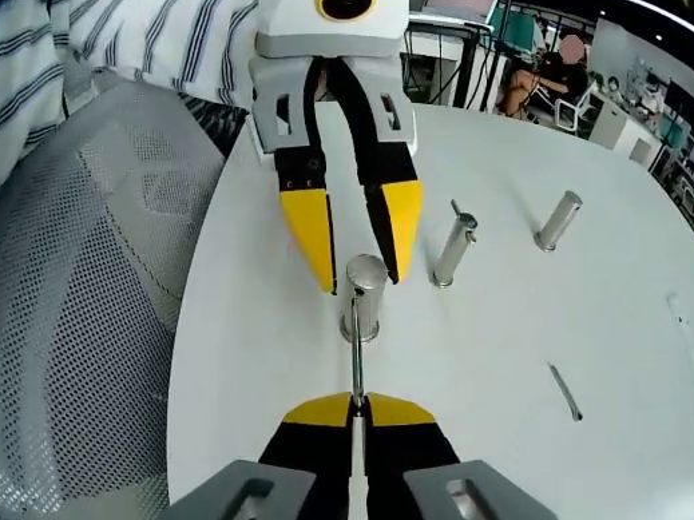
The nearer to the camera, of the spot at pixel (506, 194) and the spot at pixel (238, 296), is the spot at pixel (238, 296).
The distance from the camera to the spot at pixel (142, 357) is 16.8 cm.
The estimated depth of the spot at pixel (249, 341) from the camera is 17.2 cm.
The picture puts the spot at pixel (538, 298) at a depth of 19.7 cm.
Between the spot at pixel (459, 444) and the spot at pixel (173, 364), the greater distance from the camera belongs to the spot at pixel (173, 364).
